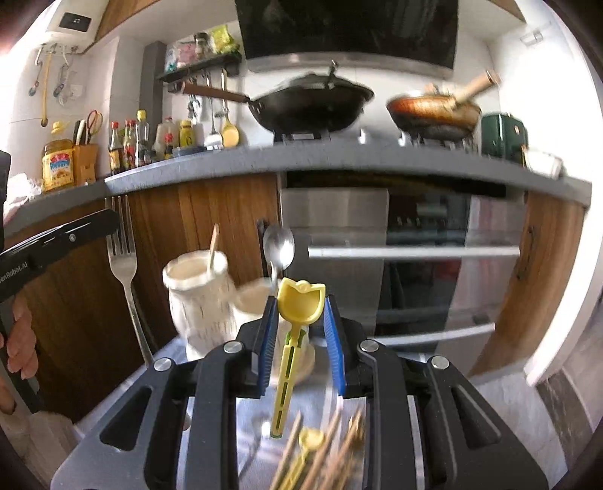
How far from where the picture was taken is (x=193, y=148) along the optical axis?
0.662 meters

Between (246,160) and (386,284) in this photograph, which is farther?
(386,284)

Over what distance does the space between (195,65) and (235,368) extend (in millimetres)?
1121

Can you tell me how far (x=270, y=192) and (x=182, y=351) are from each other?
1.051 ft

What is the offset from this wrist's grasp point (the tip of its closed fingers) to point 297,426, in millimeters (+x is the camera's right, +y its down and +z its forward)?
(-3, 166, 76)

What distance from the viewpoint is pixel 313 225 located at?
17.11 inches

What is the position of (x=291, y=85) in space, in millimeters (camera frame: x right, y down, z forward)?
(-16, -396, 468)

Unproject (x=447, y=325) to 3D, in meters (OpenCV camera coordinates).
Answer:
(0.381, 0.200, 0.481)

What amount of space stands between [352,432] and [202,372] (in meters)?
0.215

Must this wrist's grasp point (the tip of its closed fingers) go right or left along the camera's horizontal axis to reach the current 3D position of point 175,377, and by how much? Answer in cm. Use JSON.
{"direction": "left", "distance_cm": 4.4}

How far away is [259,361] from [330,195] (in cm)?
36.8

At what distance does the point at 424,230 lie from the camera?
1.353 ft

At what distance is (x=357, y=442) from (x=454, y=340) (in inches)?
18.67

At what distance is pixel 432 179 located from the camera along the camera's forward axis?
463 millimetres

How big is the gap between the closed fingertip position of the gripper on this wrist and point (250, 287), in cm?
16.2

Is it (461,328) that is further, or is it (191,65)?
(191,65)

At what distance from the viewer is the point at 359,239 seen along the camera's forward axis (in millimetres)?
435

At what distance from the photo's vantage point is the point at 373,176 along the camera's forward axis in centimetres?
44.2

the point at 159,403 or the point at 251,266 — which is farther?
the point at 251,266

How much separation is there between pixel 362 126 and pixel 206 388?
101.0 cm

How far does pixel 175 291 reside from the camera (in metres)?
0.226

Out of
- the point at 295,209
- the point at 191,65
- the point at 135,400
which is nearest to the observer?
the point at 135,400

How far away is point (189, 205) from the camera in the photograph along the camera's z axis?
0.446 metres

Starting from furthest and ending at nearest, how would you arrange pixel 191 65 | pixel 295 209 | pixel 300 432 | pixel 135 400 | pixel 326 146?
pixel 191 65
pixel 295 209
pixel 326 146
pixel 300 432
pixel 135 400

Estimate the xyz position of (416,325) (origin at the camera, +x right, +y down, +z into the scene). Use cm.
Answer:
(29.0, 19.3, 49.4)

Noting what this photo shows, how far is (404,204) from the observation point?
40.0 centimetres

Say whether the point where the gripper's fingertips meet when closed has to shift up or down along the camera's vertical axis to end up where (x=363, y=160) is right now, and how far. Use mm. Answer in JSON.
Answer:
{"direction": "up", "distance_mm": 180}
